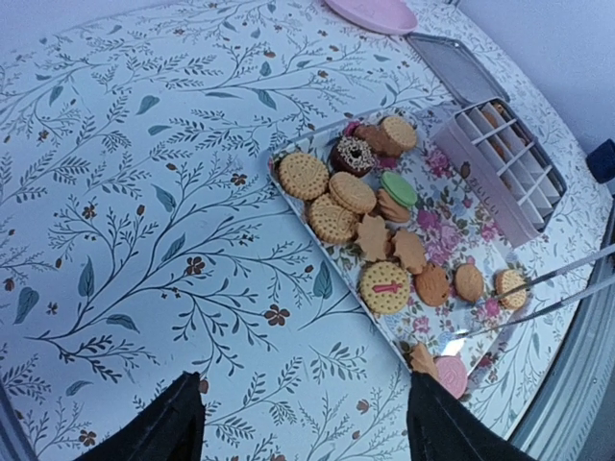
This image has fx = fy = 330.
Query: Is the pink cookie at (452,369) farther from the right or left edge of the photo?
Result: left
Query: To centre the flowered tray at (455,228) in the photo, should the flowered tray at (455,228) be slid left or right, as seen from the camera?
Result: left
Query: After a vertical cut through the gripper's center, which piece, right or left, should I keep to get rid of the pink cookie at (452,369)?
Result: left
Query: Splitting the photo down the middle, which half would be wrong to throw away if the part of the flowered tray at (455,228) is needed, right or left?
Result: right
